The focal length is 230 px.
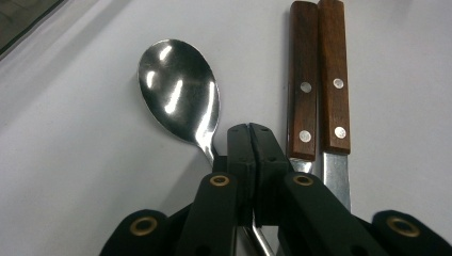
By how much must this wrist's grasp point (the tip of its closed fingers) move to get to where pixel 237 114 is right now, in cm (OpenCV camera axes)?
(-0.4, -1.4, 0.8)

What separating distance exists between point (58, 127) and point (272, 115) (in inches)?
4.17

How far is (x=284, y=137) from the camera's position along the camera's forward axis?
11.9cm

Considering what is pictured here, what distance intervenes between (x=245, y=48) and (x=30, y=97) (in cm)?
11.5

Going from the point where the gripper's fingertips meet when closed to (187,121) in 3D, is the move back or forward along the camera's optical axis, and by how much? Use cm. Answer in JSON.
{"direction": "back", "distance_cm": 1.9}

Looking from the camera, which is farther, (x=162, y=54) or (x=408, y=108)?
(x=408, y=108)

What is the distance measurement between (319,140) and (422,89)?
8.2cm

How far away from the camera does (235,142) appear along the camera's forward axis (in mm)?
88

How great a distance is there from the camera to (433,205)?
0.378 feet

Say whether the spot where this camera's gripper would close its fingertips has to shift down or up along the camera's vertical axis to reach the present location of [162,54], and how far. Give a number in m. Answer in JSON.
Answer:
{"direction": "up", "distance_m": 0.038}

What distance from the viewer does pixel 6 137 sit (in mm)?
106

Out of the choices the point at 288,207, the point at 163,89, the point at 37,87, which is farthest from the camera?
the point at 37,87

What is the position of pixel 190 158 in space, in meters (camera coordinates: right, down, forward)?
(-0.017, 0.015, 0.111)

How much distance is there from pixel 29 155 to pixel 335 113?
146mm

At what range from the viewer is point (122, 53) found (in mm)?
126

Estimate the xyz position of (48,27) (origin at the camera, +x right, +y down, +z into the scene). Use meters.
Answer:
(-0.098, -0.055, 0.127)

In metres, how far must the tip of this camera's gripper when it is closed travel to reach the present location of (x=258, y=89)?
0.033

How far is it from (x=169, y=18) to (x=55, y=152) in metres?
0.094

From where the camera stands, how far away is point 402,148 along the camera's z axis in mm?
124

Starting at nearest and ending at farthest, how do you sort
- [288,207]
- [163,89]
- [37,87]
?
[288,207]
[163,89]
[37,87]

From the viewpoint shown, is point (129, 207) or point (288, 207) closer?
point (288, 207)

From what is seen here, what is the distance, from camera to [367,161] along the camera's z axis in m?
0.120

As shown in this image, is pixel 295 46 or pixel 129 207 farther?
pixel 295 46

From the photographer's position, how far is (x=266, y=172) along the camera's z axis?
7.6cm

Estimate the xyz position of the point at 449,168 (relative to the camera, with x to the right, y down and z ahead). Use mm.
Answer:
(119, 22, 123)

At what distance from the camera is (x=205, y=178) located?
6.8 centimetres

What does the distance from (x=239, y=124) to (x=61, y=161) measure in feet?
0.279
